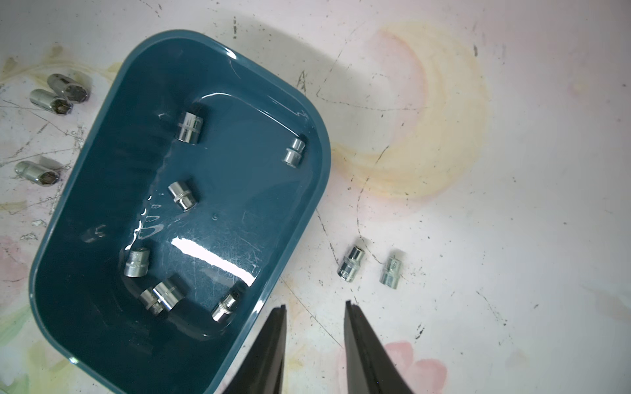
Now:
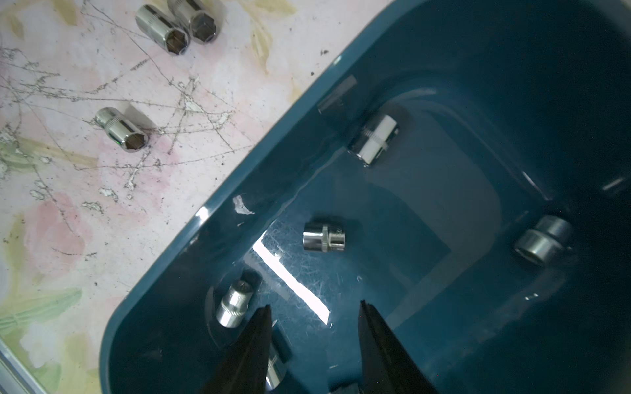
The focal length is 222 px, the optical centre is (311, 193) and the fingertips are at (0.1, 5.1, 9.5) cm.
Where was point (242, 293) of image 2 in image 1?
[139, 251]
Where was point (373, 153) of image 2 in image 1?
[188, 136]
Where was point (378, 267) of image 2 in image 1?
[223, 205]
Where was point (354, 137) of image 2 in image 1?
[178, 130]
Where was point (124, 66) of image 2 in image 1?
[32, 132]
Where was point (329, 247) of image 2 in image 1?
[182, 199]
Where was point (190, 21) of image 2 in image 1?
[63, 91]
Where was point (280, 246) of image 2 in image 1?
[160, 214]
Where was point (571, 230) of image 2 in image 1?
[301, 142]
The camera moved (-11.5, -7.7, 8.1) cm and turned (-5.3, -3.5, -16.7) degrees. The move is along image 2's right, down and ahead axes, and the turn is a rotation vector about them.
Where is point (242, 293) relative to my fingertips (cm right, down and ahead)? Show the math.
In image 1: (139, 251)
Lens distortion: small
With the camera's turn undone = (139, 251) rotated by (5.3, 3.5, 16.7) degrees = (155, 181)
Parallax in y = 181 - 293 = -112 px
Pixels from centre = 181 - 193 = -12 px
Depth = (focal length × move down - pixels from centre × move ahead) / parallax = (222 × (-7.7) - (-12) × 8.1) / (-112) = (-1709.4 - (-97.2)) / (-112) = -1612.2 / (-112) = 14.4 cm
Right of the camera ≈ -4.6 cm
Down from the camera ≈ 6.1 cm
From the fingertips = (right, down, depth) - fingertips = (-4.6, 6.1, 14.4) - (0.1, 5.1, 9.5) = (-4.7, 1.0, 4.9) cm
Would closing now pinch that exact spot? no
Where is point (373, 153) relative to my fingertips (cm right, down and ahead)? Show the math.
In image 1: (188, 136)
Lens distortion: small
With the camera's turn undone = (188, 136) rotated by (5.3, 3.5, 16.7) degrees = (225, 84)
Parallax in x = 225 - 373 = -148 px
Pixels from centre = 225 - 311 = -86 px
Depth = (focal length × move right - pixels from centre × move ahead) / parallax = (222 × (-11.5) - (-86) × 8.1) / (-148) = (-2553 - (-696.6)) / (-148) = -1856.4 / (-148) = 12.5 cm
Right of the camera ≈ 3.5 cm
Down from the camera ≈ -2.1 cm
From the fingertips = (right, down, depth) - fingertips = (3.5, -2.1, 12.5) - (0.1, 5.1, 9.5) = (3.4, -7.2, 3.0) cm
Would closing now pinch that exact spot? no
